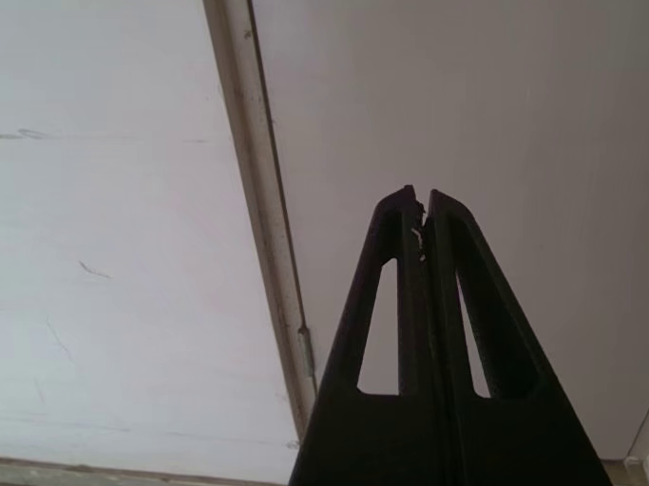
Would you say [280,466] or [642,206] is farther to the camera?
[280,466]

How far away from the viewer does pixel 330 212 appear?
2.371 feet

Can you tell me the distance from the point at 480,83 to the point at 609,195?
7.65 inches

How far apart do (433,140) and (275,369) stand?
435 mm

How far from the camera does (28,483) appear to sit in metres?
1.257

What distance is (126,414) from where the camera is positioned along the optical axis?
1.048 meters

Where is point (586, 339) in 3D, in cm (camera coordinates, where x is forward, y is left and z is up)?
(79.7, -34.8, -12.7)

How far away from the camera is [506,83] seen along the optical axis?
22.70 inches

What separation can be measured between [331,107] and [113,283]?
387 millimetres

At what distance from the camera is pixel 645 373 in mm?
825

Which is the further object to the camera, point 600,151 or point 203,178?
point 203,178

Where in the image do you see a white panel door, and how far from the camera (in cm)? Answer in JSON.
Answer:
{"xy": [536, 79], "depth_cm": 57.0}

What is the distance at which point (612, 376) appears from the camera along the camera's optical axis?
0.840 m

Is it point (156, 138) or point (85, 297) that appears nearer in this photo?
point (156, 138)

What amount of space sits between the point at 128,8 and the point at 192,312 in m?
0.411

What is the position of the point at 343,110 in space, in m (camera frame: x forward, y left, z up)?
(0.629, -0.021, 0.135)

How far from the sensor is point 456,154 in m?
0.640

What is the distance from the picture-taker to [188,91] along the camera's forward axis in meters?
0.609
